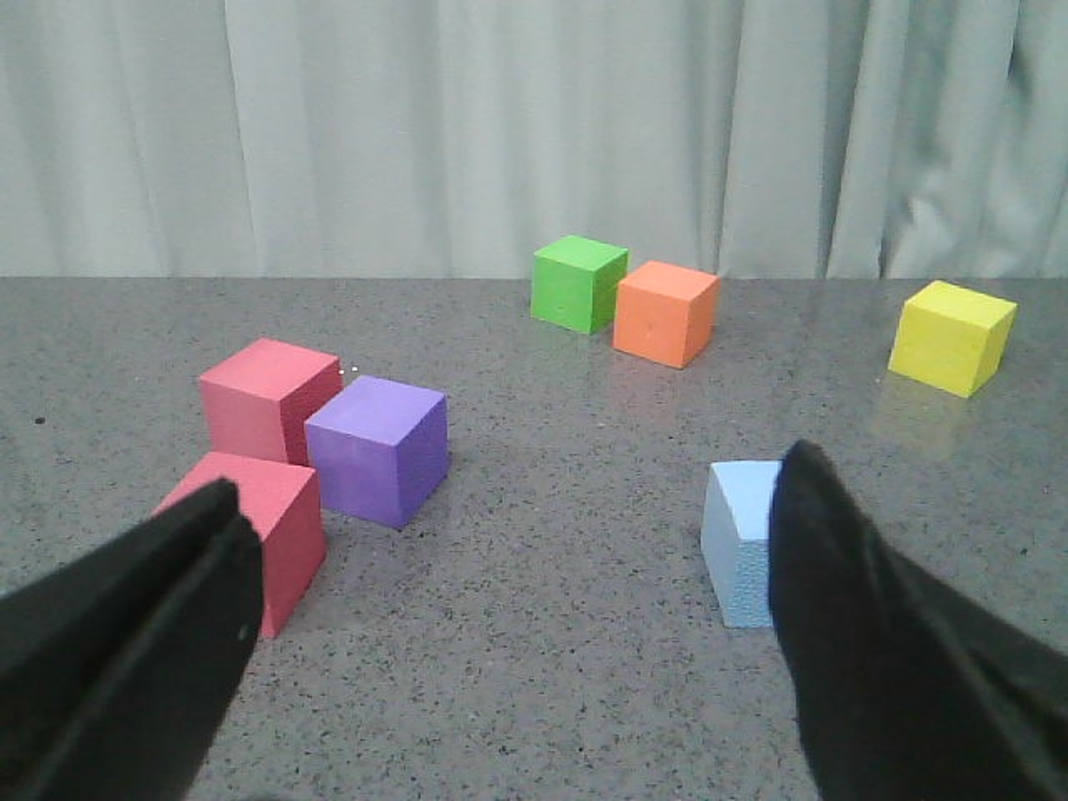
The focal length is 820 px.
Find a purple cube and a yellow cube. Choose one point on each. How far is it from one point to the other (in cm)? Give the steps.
Purple cube: at (379, 438), depth ~ 45.4 cm
Yellow cube: at (952, 341), depth ~ 61.0 cm
Offset in the image plane ~ 39.9 cm
Depth offset = 61.0 - 45.4 = 15.6 cm
Straight-line distance = sqrt(offset in the image plane**2 + depth offset**2) = sqrt(39.9**2 + 15.6**2) = 42.8 cm
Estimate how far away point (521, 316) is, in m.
0.730
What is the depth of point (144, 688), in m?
0.076
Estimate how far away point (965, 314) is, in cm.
60.7
